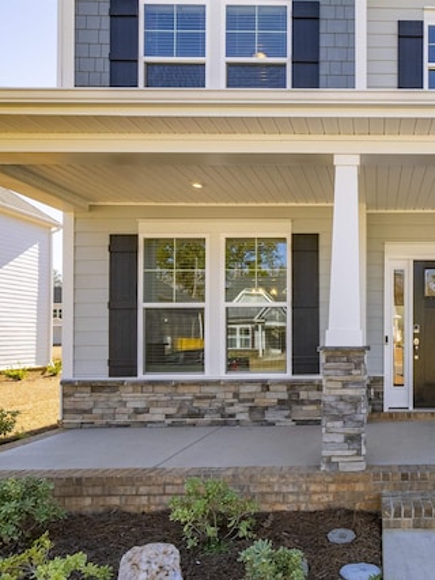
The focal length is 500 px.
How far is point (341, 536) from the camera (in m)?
3.475
